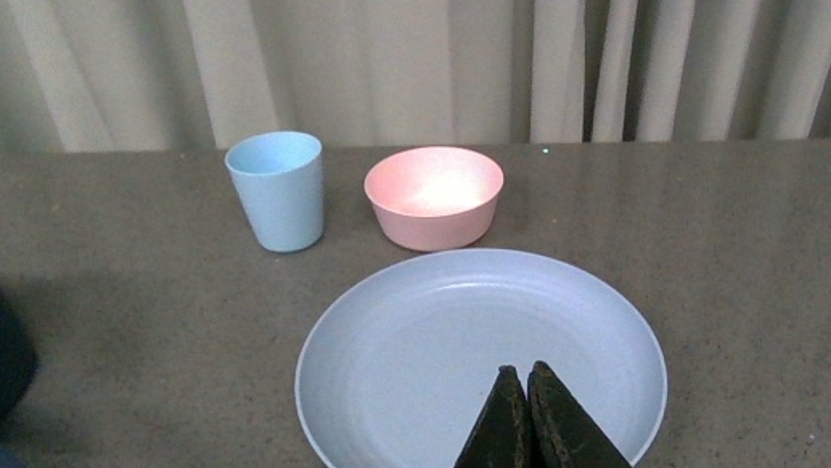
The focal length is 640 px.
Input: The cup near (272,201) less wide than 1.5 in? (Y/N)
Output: N
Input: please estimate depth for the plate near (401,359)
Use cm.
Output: The depth is 42.0 cm.
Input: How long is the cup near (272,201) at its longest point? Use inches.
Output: Estimated 4.0 in.
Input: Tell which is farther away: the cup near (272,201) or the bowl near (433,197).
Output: The bowl.
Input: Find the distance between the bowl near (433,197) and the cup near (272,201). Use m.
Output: Roughly 0.150 m in a straight line.
